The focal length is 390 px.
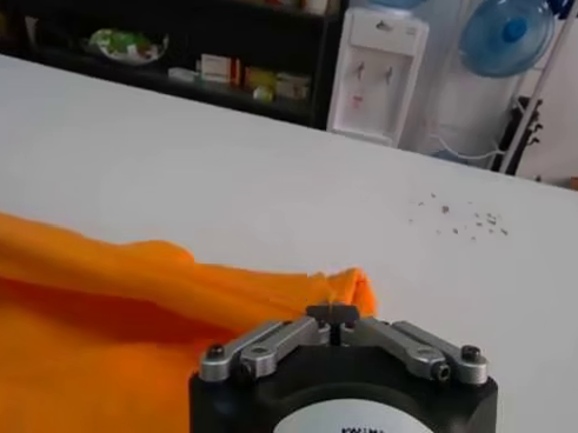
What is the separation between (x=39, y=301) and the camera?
28.5cm

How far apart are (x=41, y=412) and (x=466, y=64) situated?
1536 millimetres

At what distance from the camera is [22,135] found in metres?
0.492

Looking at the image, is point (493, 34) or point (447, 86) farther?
point (447, 86)

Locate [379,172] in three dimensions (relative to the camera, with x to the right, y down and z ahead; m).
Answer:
(0.124, -0.060, 0.519)

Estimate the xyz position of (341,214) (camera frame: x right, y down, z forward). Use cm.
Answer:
(5.9, -0.2, 42.4)

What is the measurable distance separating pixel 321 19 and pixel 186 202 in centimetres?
129.0

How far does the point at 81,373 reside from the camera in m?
0.242

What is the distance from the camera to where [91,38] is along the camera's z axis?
1.791 metres

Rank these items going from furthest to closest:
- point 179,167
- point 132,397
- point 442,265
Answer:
point 179,167, point 442,265, point 132,397

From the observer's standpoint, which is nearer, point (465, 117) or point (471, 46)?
point (471, 46)

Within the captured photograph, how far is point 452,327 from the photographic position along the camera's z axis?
30.4 centimetres

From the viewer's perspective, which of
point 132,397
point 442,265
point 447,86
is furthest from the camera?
point 447,86

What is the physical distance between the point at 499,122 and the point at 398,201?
5.061ft

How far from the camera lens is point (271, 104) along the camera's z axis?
1689 mm

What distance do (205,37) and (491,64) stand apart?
128.8 centimetres

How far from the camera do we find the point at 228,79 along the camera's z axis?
1.856 m

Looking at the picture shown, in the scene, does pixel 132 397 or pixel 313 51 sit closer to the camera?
pixel 132 397

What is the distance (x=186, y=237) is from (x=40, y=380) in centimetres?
15.9

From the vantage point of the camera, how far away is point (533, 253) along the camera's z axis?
402 millimetres

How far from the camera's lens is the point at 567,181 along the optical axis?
68.45 inches

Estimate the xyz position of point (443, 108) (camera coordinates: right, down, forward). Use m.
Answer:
(0.711, -0.495, 1.732)

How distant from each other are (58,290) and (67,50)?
2044 millimetres
